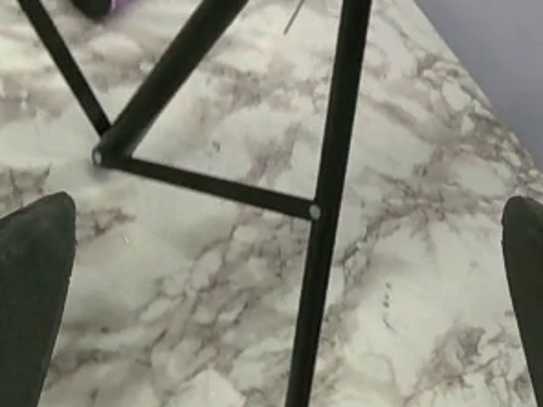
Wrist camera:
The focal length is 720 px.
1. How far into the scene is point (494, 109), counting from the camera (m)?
0.880
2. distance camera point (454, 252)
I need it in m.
0.628
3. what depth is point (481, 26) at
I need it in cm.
87.4
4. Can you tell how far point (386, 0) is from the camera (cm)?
85.0
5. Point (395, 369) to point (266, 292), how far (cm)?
10.9
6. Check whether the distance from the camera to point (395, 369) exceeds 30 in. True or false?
False
